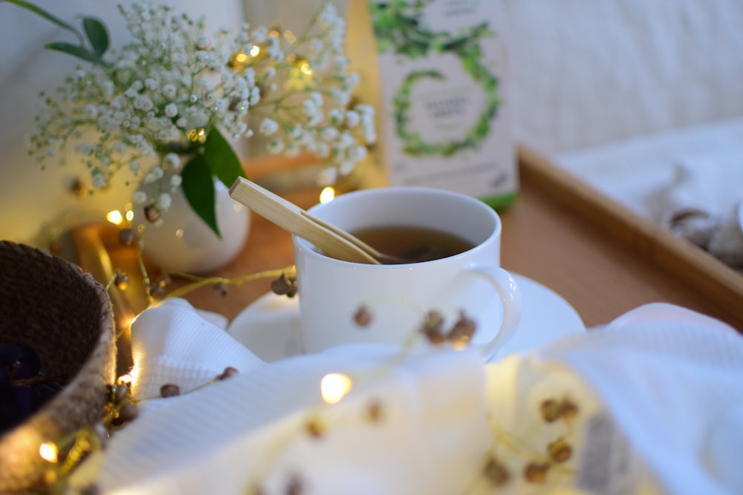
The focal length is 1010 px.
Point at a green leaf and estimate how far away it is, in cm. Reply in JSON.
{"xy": [200, 191], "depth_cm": 49.7}
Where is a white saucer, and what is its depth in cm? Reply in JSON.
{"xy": [286, 342], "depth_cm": 45.8}
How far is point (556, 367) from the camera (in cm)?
33.4
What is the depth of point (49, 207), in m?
0.552
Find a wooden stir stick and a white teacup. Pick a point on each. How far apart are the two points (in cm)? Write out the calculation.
Wooden stir stick: pixel (304, 223), depth ≈ 42.4 cm
White teacup: pixel (407, 280), depth ≈ 39.9 cm
Difference in the image plane ≈ 4.9 cm
Depth difference = 42.4 - 39.9 = 2.5 cm
Straight-line distance = √(difference in the image plane² + depth difference²) = √(4.9² + 2.5²) = 5.5 cm
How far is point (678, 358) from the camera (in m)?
0.340
